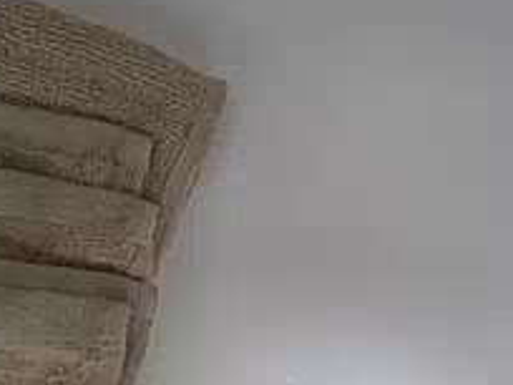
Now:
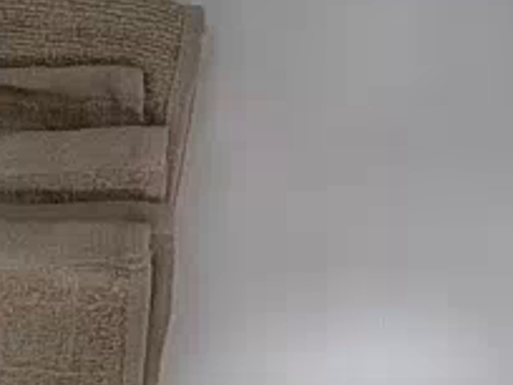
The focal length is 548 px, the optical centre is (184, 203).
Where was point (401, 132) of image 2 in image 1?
[363, 233]
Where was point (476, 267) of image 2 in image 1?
[434, 375]
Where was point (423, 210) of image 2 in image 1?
[382, 313]
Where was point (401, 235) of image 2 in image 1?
[356, 336]
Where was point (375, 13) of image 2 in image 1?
[344, 112]
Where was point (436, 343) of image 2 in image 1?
out of view
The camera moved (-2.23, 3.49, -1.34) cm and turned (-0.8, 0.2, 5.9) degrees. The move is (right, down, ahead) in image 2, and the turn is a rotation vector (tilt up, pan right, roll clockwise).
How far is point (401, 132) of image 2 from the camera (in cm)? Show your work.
Match in image 1: (363, 233)
Lens distortion: small
Corrected for the turn = (363, 233) rotated by (0.8, -0.2, -5.9) degrees = (363, 207)
Parallax in y = 207 − 132 = 75 px
Pixels from centre = 207 − 203 = 4 px
Depth = (focal length × move down − pixels from centre × move ahead) ÷ parallax = (548 × 3.49 − 4 × (-1.34)) ÷ 75 = (1912.52 − (-5.36)) ÷ 75 = 1917.88 ÷ 75 = 25.6 cm
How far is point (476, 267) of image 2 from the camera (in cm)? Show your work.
Match in image 1: (434, 375)
Lens distortion: small
Corrected for the turn = (434, 375) rotated by (0.8, -0.2, -5.9) degrees = (447, 340)
Parallax in y = 340 − 267 = 73 px
Pixels from centre = 340 − 203 = 137 px
Depth = (focal length × move down − pixels from centre × move ahead) ÷ parallax = (548 × 3.49 − 137 × (-1.34)) ÷ 73 = (1912.52 − (-183.58)) ÷ 73 = 2096.1 ÷ 73 = 28.7 cm
